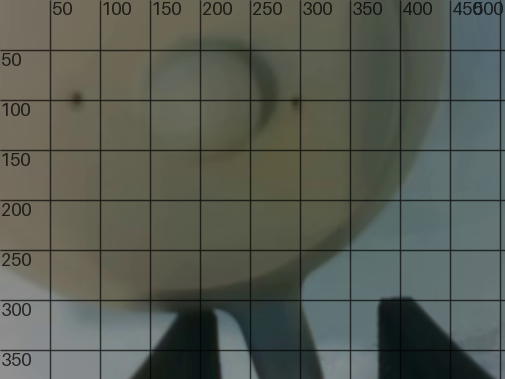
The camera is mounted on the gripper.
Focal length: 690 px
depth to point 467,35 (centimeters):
16
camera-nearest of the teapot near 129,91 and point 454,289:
teapot near 129,91
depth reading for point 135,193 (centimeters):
10
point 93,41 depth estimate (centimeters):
9
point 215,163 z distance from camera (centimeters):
9
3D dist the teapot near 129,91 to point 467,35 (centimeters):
10
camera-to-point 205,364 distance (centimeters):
10
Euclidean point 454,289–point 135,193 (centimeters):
13
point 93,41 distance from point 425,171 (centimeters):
11
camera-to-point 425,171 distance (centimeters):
18
